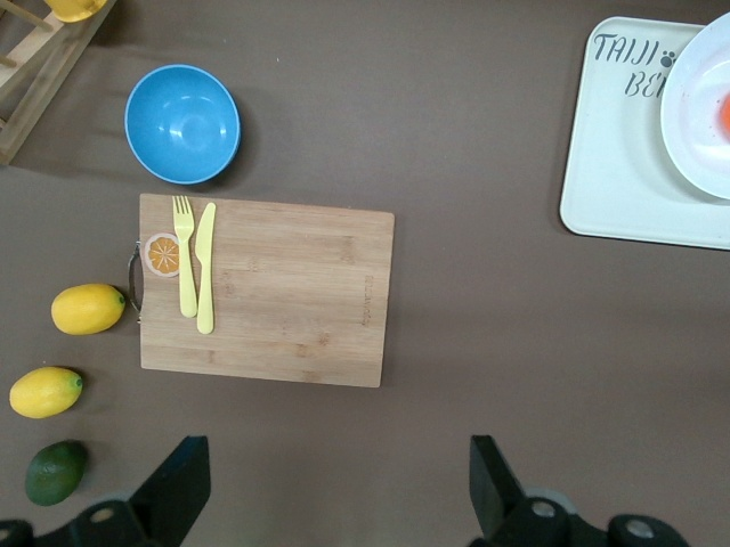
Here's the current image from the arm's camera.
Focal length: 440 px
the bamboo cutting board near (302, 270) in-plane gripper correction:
7.6 centimetres left / 3.6 centimetres up
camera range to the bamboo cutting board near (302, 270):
57.8 centimetres
